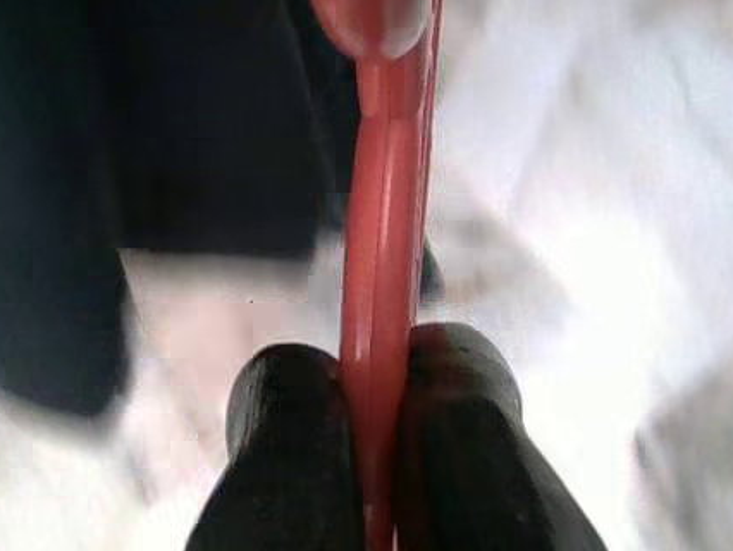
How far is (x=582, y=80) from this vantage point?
75.3 centimetres

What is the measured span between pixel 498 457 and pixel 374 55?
4.1 centimetres

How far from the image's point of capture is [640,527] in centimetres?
62.0

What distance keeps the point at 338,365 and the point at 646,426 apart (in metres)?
0.628

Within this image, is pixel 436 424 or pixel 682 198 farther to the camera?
pixel 682 198

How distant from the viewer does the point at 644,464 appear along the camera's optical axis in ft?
2.080

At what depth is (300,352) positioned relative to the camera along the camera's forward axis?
8.7cm

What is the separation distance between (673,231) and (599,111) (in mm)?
146

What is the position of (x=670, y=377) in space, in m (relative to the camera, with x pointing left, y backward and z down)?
(-0.279, -0.652, 0.095)

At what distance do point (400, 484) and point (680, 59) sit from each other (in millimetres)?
787

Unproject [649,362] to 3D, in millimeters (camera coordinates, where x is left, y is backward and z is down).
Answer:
(-262, -658, 81)

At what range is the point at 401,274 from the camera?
0.083m

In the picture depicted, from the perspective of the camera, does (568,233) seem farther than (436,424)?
Yes

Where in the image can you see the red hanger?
[381, 210]

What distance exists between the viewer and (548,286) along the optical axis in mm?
684

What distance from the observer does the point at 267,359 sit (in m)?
0.086

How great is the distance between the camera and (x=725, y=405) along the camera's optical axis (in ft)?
2.104

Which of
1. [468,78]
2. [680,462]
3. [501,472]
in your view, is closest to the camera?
[501,472]
